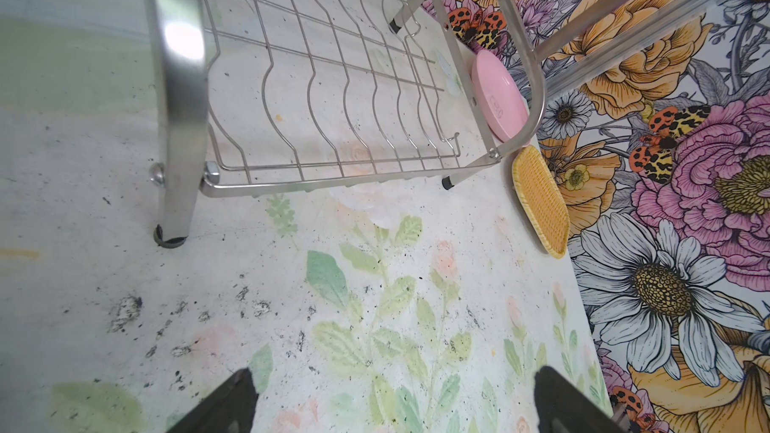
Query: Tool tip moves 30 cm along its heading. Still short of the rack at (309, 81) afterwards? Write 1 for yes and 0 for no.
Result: 0
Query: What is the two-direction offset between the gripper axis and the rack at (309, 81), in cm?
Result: Left 8.2 cm, then up 7.8 cm
